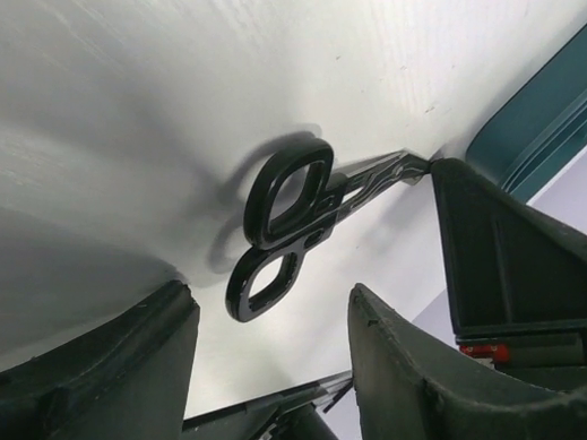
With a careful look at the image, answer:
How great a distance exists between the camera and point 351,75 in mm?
136

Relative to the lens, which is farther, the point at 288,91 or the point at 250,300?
the point at 250,300

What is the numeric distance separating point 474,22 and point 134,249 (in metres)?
0.13

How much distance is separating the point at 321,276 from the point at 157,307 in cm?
14.6

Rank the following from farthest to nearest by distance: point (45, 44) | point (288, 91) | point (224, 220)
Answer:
point (224, 220), point (288, 91), point (45, 44)

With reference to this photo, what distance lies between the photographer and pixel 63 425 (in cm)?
6.1

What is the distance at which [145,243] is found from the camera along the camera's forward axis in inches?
4.93

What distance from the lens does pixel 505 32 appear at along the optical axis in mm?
189

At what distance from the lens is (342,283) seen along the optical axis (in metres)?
0.29

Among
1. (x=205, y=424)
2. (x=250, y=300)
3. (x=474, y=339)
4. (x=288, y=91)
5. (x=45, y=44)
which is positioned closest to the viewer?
(x=45, y=44)

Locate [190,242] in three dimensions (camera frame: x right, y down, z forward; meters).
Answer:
(-0.030, 0.007, 0.140)

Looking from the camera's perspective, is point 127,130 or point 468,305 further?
point 468,305

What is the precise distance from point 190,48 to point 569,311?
7.34 inches

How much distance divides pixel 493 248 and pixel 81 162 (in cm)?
18.1

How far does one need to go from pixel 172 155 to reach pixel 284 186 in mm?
43

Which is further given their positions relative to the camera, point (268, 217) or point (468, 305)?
point (468, 305)

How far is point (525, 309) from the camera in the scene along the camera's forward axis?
209 mm

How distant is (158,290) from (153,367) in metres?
0.04

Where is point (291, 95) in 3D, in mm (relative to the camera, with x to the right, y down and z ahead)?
(-1, -31, 123)

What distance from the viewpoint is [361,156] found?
0.18 m

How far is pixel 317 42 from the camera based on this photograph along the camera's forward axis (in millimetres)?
115

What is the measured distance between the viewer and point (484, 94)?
0.23m

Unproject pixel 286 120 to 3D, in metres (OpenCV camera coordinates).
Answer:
(-0.002, -0.026, 0.129)
